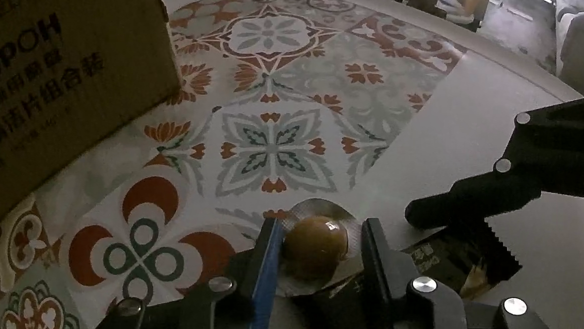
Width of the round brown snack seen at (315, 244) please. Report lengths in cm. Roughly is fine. 2 cm, roughly.
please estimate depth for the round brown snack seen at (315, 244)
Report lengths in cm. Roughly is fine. About 11 cm.
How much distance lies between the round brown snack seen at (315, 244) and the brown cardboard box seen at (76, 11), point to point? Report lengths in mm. Close to 163 mm.
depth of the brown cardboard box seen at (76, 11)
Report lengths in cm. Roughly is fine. Approximately 11 cm.
